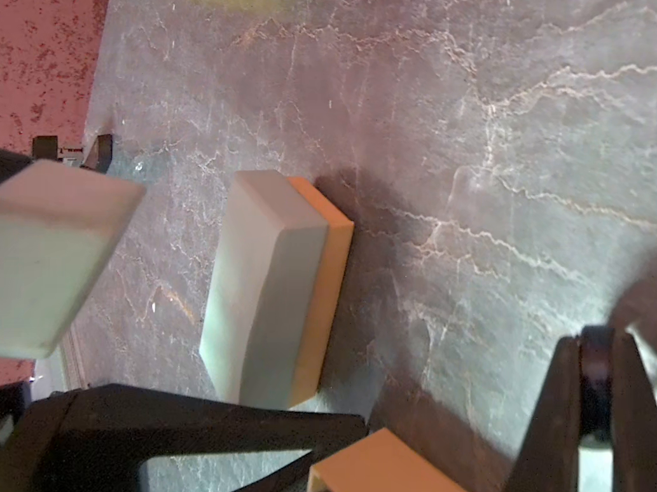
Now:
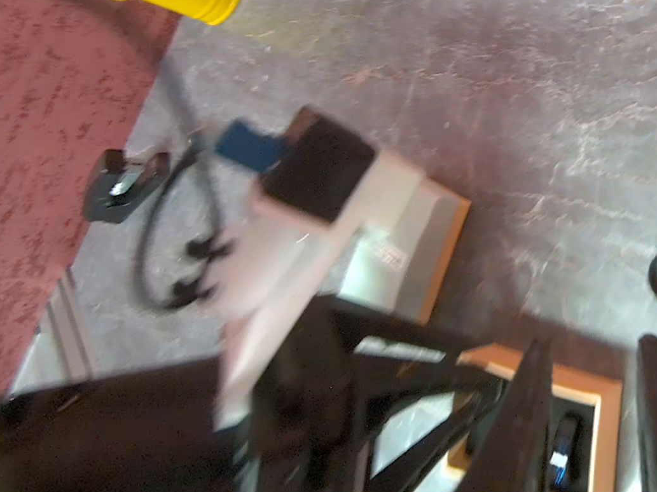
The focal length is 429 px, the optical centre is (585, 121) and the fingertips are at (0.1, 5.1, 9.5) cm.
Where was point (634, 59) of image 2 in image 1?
out of view
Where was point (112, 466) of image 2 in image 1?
out of view
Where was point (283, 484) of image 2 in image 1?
out of view
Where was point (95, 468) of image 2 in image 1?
out of view
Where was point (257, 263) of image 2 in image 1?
out of view
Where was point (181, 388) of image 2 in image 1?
out of view
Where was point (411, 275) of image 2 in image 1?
[259, 339]
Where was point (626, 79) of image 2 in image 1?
[553, 23]
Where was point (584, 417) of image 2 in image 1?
out of view
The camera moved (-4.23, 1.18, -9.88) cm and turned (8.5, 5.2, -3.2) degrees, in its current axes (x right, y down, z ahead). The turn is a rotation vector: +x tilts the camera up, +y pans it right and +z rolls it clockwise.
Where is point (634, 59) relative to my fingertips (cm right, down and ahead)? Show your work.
Match in image 1: out of view, so can't triangulate
Depth ≈ 22.9 cm
Right of the camera ≈ 2.6 cm
Down from the camera ≈ -3.1 cm
Offset = (right, down, depth) - fingertips = (2.6, -3.1, 22.9) - (0.1, 5.1, 9.5) = (2.5, -8.2, 13.4) cm
Would closing now pinch that exact spot? no
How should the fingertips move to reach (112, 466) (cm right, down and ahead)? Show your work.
Match in image 1: out of view, so can't triangulate
Depth ≈ 12.1 cm
Right of the camera ≈ -13.4 cm
Down from the camera ≈ 9.1 cm
Offset = (right, down, depth) - fingertips = (-13.4, 9.1, 12.1) - (0.1, 5.1, 9.5) = (-13.5, 4.0, 2.6) cm
Would closing now pinch that exact spot? no
